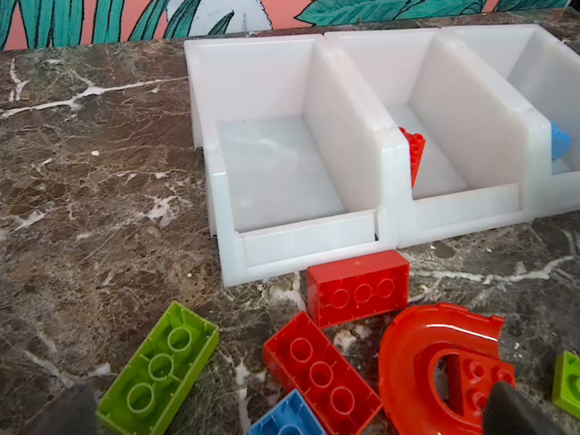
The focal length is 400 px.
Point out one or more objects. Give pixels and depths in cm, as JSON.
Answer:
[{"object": "red arch", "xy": [436, 388], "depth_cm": 24.8}]

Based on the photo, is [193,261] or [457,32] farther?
[457,32]

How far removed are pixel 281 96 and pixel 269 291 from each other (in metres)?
0.17

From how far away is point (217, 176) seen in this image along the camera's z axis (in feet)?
0.75

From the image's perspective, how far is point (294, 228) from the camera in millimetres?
254

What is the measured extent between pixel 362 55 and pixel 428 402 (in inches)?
10.48

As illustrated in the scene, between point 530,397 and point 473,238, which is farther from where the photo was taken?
point 473,238

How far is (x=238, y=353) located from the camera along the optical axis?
0.25m

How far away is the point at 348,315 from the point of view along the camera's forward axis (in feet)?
0.85

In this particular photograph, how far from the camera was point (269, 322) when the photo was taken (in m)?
0.26

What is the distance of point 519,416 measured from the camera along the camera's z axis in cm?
8.7

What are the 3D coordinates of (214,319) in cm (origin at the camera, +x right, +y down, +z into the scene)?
(-4.9, 6.0, 26.0)

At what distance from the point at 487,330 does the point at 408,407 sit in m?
0.08

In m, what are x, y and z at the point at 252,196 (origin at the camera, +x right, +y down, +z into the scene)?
(-0.031, -0.017, 0.320)

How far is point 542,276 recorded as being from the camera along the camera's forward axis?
1.019ft

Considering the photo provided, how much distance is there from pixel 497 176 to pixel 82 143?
0.35 metres

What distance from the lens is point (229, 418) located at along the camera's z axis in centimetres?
22.9

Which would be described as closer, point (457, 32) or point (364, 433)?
point (364, 433)
